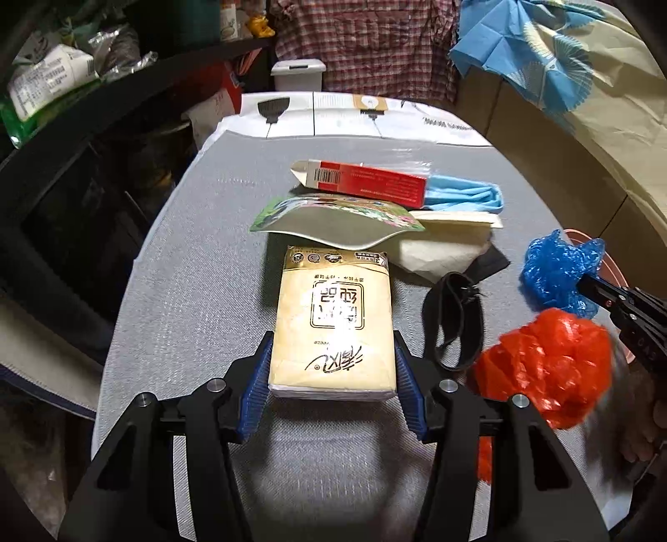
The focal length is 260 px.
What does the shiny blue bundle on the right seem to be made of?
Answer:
It seems to be made of thin plastic.
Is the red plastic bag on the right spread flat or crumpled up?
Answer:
It is crumpled up.
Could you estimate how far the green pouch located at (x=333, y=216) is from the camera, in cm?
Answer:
12.6
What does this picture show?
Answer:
A black two-fingered gripper holds a cream-coloured pack with printed characters over a grey surface scattered with small items such as crumpled plastic bags, a black strap and a red and white box.
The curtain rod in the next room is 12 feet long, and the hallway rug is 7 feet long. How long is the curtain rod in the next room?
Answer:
The curtain rod is 12 feet long.
